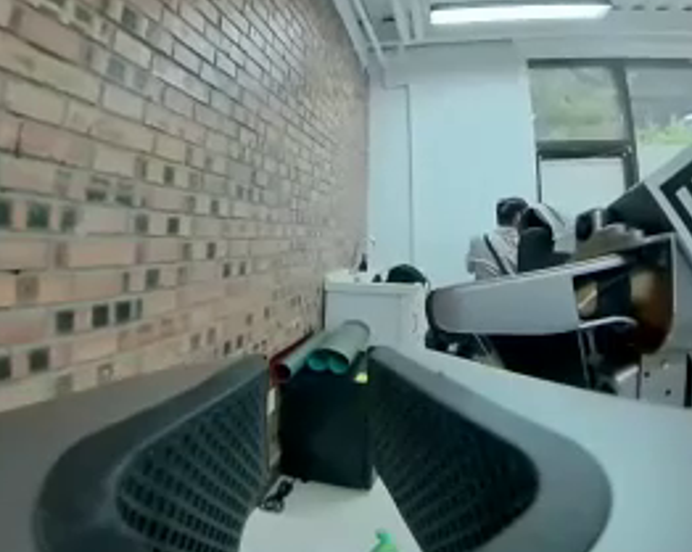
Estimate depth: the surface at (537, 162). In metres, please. 3.206 metres
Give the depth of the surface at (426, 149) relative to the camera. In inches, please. 126.5 inches
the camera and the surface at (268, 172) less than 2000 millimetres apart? Yep
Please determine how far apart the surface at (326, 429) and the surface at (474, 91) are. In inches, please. 111.7 inches
